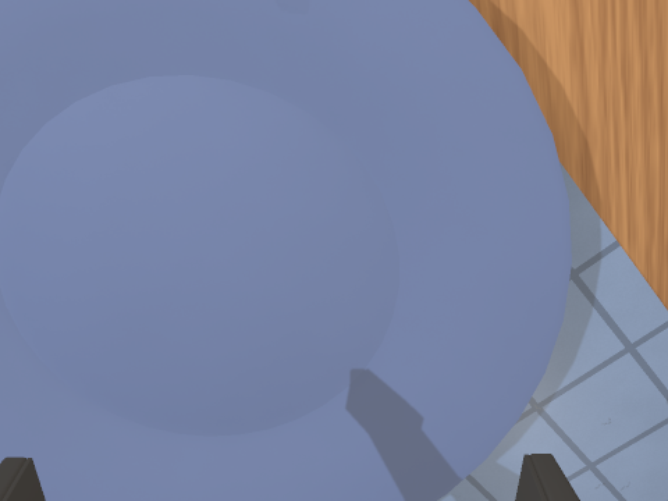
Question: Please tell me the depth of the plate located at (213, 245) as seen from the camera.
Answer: 0.199m

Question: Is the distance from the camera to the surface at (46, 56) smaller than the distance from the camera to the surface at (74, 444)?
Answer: yep

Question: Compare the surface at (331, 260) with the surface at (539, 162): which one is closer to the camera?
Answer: the surface at (539, 162)

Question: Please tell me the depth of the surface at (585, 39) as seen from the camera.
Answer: 0.180m

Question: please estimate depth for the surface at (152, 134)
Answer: 0.183m

